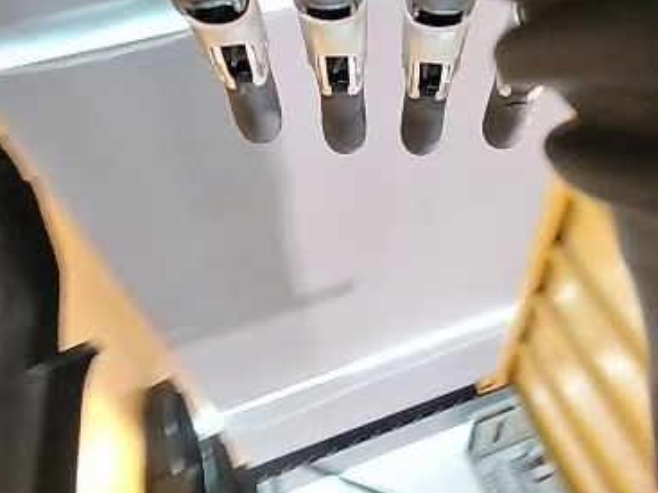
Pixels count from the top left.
Let me know the depth of the surface at [273, 126].
A: 109 mm
B: 185 mm
C: 37 mm
D: 64 mm
-> B
Which of these two is further from the camera: the surface at [259, 115], the surface at [117, 475]?
A: the surface at [117, 475]
B: the surface at [259, 115]
-> A
Please tell me the depth of the surface at [318, 15] as seen from the camera.
A: 788 mm
B: 460 mm
C: 157 mm
D: 269 mm
-> C
Camera-to-surface at [22, 486] range?
A: 551 mm
B: 368 mm
-> B
Estimate the real-world distance between the surface at [657, 370] and the surface at [117, 475].
A: 349 mm
B: 609 mm
-> B
is the surface at [117, 2] more distant from the lens than the surface at [657, 370]
A: No
B: Yes
-> B
Could you tell me how far apart the surface at [22, 486] and the surface at [318, 15] really are?
A: 781 mm
B: 524 mm
C: 352 mm
-> C
